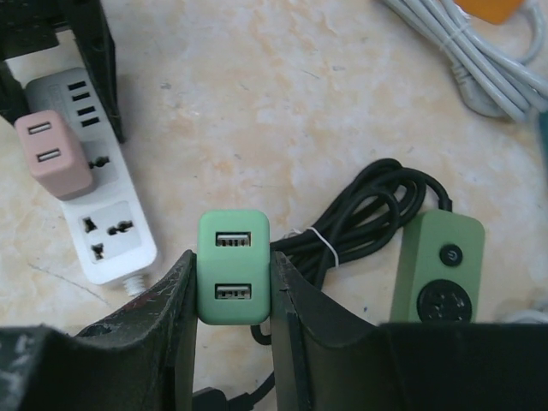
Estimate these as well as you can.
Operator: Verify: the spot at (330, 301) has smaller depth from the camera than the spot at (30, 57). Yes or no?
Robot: yes
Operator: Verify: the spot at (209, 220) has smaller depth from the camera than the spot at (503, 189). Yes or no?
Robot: yes
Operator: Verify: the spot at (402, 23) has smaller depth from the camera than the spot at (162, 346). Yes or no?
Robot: no
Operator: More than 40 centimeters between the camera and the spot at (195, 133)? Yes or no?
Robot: no
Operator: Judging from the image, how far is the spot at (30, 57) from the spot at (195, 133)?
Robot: The straight-line distance between the spot at (30, 57) and the spot at (195, 133) is 15.4 centimeters.
